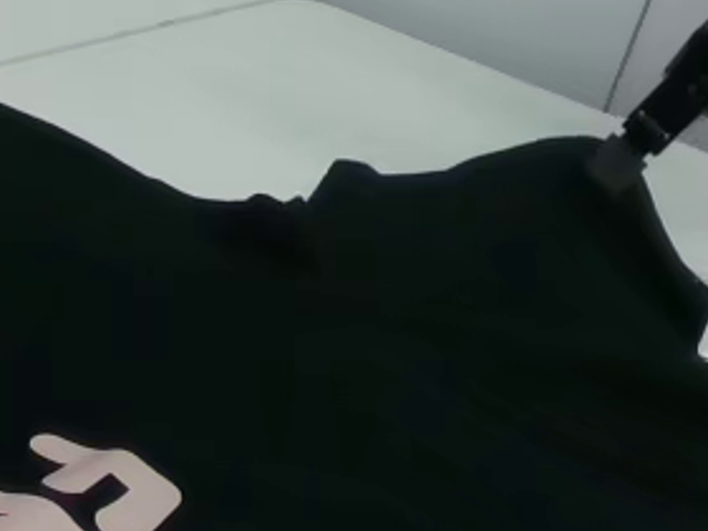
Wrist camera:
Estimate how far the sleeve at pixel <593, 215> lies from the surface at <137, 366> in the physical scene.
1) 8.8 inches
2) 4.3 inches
1) 8.8 inches
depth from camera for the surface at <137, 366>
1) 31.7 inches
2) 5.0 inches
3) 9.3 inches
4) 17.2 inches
4) 17.2 inches
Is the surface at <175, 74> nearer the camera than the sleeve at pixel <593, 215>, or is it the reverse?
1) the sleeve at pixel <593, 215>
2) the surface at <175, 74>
1) the sleeve at pixel <593, 215>
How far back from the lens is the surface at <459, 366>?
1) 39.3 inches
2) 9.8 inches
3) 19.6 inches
3) 19.6 inches
